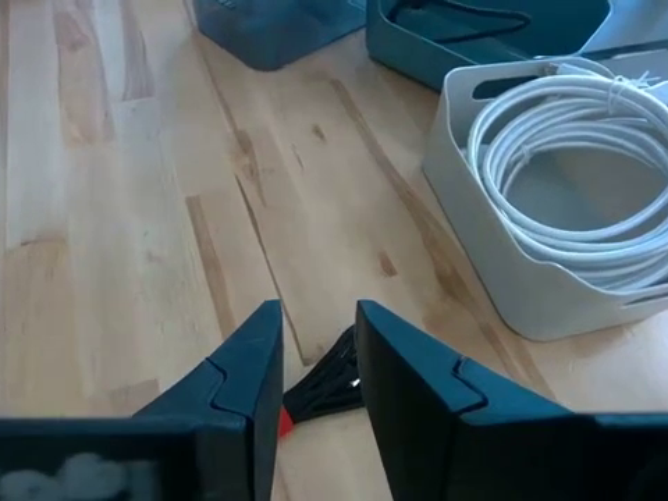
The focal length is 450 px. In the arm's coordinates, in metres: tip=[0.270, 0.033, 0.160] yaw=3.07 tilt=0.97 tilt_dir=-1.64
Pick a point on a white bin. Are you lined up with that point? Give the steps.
White bin: at (581, 188)
Going straight down, the gripper lands at: (306, 459)
Offset right in the image ≈ 0.232 m
Offset up in the image ≈ 0.204 m
Image right, in the arm's axes = (cos(yaw), sin(yaw)) = (cos(3.07), sin(3.07)) = (-0.997, 0.072)
Image up, in the arm's axes = (-sin(yaw), cos(yaw)) = (-0.072, -0.997)
Move = offset right · image right + offset up · image up = 0.232 · (-0.997, 0.072) + 0.204 · (-0.072, -0.997) = (-0.246, -0.187) m
New position = tip + move = (0.270, 0.033) + (-0.246, -0.187) = (0.024, -0.154) m
Distance to move = √((-0.246)² + (-0.187)²) = 0.309 m
Lined up (within 0.02 m)? 0.309 ≥ 0.02, so no
